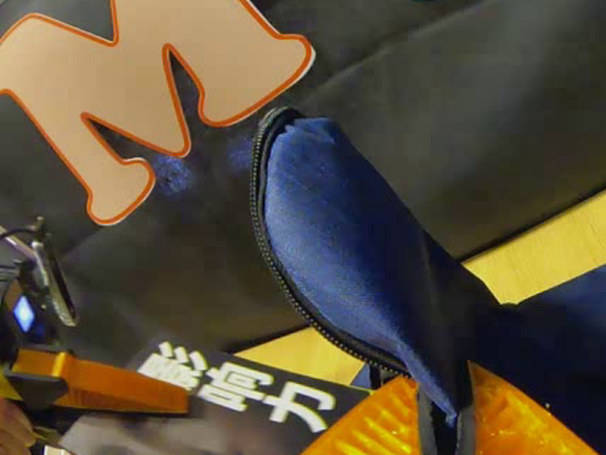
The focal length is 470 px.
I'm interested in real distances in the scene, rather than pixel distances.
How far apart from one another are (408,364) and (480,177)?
442 millimetres

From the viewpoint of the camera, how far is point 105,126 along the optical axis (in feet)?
1.685

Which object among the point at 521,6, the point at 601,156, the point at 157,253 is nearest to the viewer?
the point at 521,6

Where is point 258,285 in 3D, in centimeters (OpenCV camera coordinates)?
(-6.7, 9.4, 65.1)

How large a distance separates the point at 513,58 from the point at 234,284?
1.638 ft

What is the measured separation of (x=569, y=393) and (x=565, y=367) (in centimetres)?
2.2

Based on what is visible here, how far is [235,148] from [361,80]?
0.169 metres

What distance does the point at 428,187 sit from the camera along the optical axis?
1.697 ft

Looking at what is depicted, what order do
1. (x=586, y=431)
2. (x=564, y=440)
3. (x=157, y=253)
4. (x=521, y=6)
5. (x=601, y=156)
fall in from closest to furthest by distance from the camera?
1. (x=564, y=440)
2. (x=586, y=431)
3. (x=521, y=6)
4. (x=601, y=156)
5. (x=157, y=253)

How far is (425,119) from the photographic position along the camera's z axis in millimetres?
470

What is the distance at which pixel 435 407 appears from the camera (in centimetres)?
11.0

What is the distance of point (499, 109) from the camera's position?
45.0 centimetres

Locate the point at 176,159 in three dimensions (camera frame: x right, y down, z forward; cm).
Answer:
(-15.8, -8.7, 53.3)

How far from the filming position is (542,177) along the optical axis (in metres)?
0.492

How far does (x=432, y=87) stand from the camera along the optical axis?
1.467 feet

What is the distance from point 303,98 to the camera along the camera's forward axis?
474 mm

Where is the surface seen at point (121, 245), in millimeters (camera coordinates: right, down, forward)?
(-271, 36, 628)

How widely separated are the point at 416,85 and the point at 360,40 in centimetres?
8.3

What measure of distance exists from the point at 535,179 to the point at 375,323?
47.0cm

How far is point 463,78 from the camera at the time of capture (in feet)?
1.430

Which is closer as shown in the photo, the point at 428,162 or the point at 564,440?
the point at 564,440

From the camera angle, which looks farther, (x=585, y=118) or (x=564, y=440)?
(x=585, y=118)

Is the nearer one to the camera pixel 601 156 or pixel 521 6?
pixel 521 6
